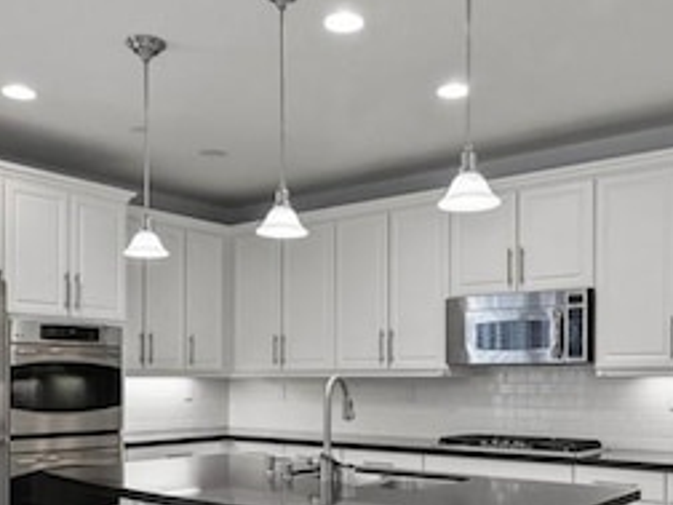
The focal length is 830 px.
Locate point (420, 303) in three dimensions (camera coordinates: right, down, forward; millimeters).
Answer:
(523, 337, 5201)

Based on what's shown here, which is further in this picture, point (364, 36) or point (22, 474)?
point (22, 474)

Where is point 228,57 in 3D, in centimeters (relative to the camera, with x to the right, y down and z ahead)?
(-48, -83, 376)

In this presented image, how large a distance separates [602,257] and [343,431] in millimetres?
2151

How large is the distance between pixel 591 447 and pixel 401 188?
7.43ft

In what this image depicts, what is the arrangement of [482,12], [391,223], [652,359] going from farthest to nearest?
1. [391,223]
2. [652,359]
3. [482,12]

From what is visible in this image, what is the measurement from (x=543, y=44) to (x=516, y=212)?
4.49ft

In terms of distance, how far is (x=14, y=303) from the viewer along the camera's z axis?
456 cm

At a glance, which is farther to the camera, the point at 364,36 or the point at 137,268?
the point at 137,268

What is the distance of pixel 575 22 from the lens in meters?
3.42

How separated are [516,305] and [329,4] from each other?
220 centimetres

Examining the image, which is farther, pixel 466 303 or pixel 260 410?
pixel 260 410

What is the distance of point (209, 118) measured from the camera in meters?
4.60

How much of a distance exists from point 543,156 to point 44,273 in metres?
3.06

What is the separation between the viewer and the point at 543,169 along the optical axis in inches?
200

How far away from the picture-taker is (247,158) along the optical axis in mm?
5434

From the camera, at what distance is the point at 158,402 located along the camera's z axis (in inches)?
234

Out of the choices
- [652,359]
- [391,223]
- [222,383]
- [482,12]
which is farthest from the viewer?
[222,383]

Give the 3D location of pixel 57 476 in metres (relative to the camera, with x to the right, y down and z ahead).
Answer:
(-1.60, 1.29, 4.56)

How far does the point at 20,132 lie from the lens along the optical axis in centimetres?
486

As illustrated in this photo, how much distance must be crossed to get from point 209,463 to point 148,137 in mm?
2102

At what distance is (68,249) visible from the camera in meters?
4.87

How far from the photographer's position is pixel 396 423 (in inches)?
222
